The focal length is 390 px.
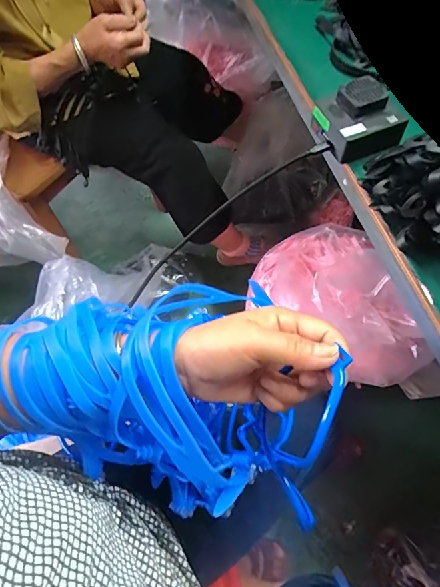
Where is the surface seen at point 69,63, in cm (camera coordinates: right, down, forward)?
(-28.1, -42.9, 72.0)

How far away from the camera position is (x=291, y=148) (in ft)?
3.771

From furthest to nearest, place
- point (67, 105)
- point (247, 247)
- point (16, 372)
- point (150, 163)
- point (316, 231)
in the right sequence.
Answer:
point (247, 247) > point (316, 231) > point (150, 163) > point (67, 105) > point (16, 372)

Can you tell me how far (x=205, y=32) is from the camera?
1138 mm

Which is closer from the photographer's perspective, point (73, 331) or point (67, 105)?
point (73, 331)

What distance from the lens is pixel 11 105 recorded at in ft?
2.330

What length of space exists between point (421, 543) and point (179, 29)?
1487 millimetres

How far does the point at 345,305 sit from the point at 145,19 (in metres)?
0.673

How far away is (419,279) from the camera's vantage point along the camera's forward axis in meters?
0.353

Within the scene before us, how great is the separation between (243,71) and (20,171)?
0.742m

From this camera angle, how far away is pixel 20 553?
8.19 inches

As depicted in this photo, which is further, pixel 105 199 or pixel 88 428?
pixel 105 199

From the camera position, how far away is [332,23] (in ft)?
1.704

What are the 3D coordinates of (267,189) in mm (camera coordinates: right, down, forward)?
(145, -316, 1176)

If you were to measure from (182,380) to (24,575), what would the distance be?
0.441 feet

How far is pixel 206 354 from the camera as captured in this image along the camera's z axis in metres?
0.253

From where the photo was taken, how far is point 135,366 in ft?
0.904

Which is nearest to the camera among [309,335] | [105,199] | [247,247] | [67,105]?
[309,335]

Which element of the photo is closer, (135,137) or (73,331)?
(73,331)

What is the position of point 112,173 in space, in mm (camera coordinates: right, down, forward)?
(-381, -426, 1365)

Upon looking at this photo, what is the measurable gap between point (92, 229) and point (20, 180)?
1.506 ft

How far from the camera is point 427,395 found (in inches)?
38.63

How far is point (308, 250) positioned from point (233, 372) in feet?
2.452
